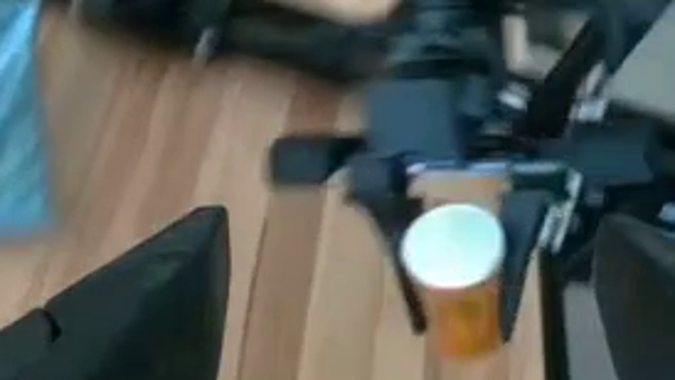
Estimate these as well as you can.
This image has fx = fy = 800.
nearer of the spot at x=476, y=43 and the spot at x=296, y=336 ... the spot at x=476, y=43
Euclidean the spot at x=663, y=65–the spot at x=471, y=6 ... 2280 mm
the spot at x=663, y=65 depth from viewpoint ... 2433 mm
real distance the spot at x=55, y=235 to the spot at x=484, y=151 ... 316 mm
the spot at x=474, y=102 range from camera ... 343 mm
closer one (the spot at x=55, y=235, the spot at x=484, y=151) ... the spot at x=484, y=151
